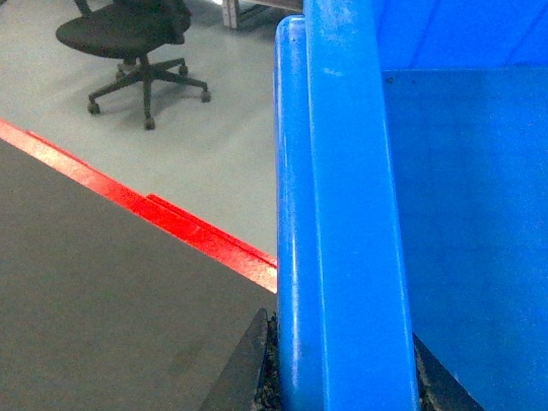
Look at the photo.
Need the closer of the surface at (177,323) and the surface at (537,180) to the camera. Closer: the surface at (537,180)
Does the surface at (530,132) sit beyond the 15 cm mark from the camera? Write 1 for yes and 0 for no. 1
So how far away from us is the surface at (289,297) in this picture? Depth: 7.9 cm.
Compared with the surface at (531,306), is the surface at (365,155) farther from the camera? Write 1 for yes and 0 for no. 0
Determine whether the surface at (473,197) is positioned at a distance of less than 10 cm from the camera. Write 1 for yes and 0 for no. 0
